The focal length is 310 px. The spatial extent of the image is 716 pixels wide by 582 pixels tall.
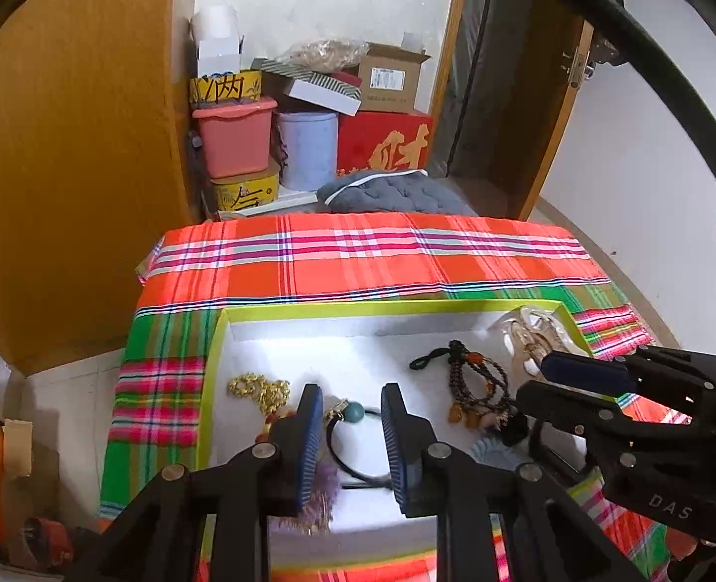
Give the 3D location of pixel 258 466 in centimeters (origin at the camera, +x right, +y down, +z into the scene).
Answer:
(-2.6, 4.6, 6.7)

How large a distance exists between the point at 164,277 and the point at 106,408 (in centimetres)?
66.2

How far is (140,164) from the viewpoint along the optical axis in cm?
41.3

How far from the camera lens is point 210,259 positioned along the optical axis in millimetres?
260

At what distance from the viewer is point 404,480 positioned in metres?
0.069

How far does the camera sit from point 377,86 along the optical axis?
84.6 centimetres

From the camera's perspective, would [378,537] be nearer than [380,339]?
Yes

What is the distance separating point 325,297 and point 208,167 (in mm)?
669

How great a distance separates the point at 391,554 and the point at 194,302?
0.729ft

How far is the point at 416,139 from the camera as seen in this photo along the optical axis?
1054 millimetres

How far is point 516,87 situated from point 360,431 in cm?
211.9

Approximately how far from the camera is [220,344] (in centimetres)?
17.2

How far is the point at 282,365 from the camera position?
0.191 metres

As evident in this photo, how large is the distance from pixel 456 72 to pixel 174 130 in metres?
1.506

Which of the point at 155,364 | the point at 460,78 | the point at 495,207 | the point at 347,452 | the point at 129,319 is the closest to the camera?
the point at 347,452

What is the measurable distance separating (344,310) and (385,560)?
0.150 metres

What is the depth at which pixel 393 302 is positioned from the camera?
0.204 m

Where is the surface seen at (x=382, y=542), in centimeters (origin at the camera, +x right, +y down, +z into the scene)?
(1.3, 13.1, 12.0)

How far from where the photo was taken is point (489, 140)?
1676 mm

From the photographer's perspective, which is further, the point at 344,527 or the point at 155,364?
the point at 155,364

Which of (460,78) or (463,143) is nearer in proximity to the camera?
(460,78)

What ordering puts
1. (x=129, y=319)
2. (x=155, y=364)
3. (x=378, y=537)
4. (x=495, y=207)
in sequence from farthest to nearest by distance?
(x=495, y=207) → (x=129, y=319) → (x=155, y=364) → (x=378, y=537)

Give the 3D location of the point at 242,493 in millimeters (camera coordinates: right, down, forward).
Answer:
(-28, 48, 57)
